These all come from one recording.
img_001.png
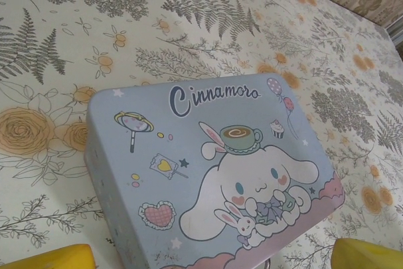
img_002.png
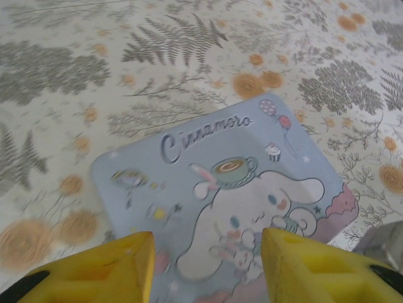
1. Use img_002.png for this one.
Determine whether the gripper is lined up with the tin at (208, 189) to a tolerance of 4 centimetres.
yes
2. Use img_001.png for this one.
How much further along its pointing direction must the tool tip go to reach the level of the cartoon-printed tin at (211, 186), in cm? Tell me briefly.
Roughly 6.6 centimetres.
